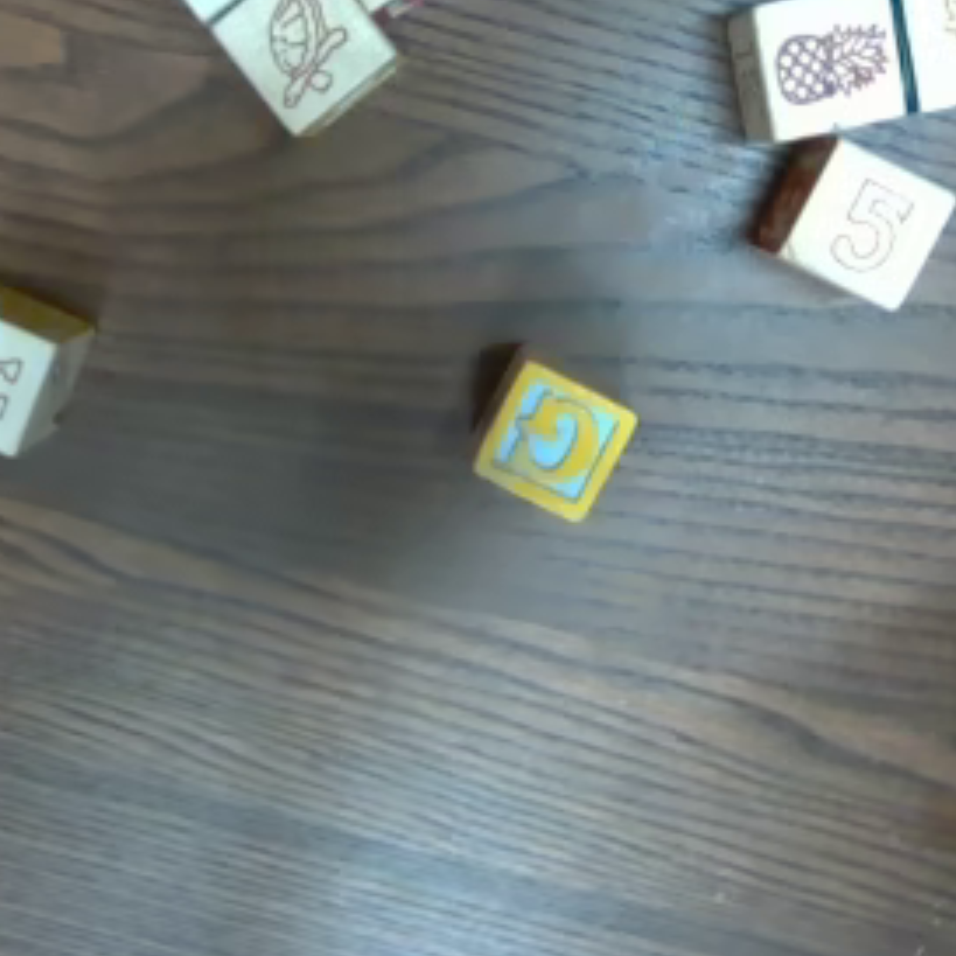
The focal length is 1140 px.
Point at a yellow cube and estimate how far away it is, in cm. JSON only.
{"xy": [555, 428], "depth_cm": 26.5}
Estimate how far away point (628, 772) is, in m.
0.31
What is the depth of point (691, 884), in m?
0.32
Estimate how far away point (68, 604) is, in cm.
30.9
